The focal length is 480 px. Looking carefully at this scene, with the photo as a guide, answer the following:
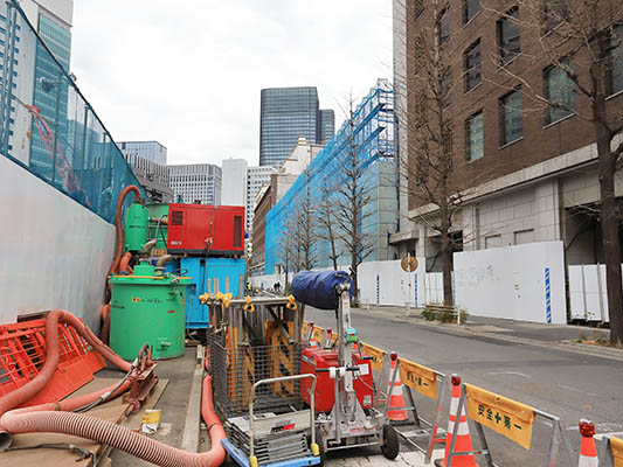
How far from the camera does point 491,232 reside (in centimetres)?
2588

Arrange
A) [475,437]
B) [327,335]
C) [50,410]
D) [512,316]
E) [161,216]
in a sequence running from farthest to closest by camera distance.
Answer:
[512,316], [161,216], [327,335], [475,437], [50,410]

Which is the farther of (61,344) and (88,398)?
(61,344)

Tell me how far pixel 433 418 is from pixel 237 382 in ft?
9.59

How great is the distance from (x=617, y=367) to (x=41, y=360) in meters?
11.4

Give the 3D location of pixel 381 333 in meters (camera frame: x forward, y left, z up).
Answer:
(16.62, -2.44, -3.47)

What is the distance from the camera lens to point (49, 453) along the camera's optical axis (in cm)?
397

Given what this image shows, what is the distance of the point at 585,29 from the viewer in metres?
14.0

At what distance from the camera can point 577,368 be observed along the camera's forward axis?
10.4 meters

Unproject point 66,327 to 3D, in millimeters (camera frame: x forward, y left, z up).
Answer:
(8036, 4122, -1580)

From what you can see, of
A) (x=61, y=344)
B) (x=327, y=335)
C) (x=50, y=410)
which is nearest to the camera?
(x=50, y=410)

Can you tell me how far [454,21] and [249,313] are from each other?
2896 centimetres

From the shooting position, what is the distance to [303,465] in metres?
4.37

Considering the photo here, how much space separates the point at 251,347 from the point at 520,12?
23450mm

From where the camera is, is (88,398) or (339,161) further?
(339,161)

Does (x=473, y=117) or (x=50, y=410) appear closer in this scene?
(x=50, y=410)

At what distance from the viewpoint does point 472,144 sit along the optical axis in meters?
28.3

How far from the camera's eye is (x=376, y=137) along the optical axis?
131ft

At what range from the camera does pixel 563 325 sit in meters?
18.8

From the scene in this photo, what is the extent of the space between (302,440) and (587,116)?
1947 cm

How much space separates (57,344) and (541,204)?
69.1ft

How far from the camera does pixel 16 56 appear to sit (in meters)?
6.53

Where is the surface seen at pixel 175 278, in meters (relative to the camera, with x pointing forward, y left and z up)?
(10.07, 2.85, -0.95)
